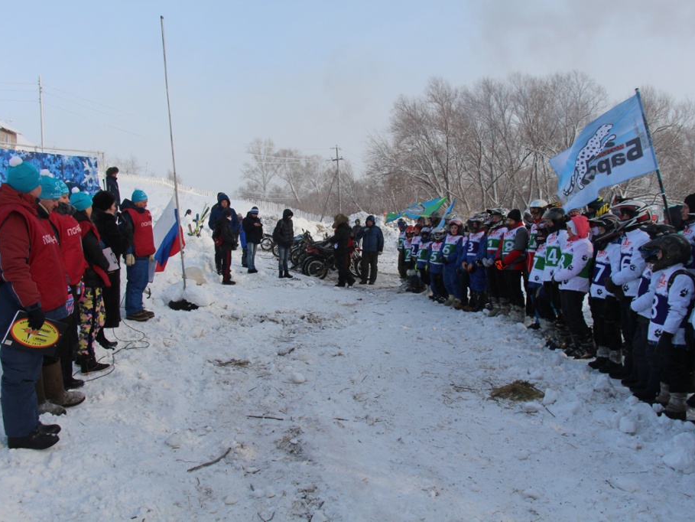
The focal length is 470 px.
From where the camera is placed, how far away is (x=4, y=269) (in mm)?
3365

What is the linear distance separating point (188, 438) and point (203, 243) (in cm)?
1241

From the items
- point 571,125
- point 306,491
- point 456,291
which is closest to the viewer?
point 306,491

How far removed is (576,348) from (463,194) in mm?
37942

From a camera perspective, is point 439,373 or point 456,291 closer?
point 439,373

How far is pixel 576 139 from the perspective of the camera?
6248mm

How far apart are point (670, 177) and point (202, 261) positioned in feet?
113

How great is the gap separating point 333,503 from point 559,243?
463 centimetres

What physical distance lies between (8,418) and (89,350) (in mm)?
1759

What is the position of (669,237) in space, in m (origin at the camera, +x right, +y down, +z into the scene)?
(2.82, -0.20, 4.07)

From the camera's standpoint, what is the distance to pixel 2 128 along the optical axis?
87.2ft

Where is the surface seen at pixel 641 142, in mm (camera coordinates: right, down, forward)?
(3318, -1331, 5241)

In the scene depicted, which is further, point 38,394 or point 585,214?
point 585,214

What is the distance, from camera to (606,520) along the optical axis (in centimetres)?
283

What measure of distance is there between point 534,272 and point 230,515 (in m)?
5.35

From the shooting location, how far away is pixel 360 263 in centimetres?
1396

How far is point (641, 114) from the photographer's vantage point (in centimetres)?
511

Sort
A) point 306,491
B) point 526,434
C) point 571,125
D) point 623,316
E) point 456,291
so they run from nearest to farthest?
point 306,491 < point 526,434 < point 623,316 < point 456,291 < point 571,125

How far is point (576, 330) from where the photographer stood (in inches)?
229

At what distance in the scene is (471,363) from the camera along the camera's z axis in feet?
19.4

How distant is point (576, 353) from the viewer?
19.1 feet

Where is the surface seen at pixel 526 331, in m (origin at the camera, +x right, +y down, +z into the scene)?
(2.70, 1.05, 7.05)

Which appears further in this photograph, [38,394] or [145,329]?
[145,329]
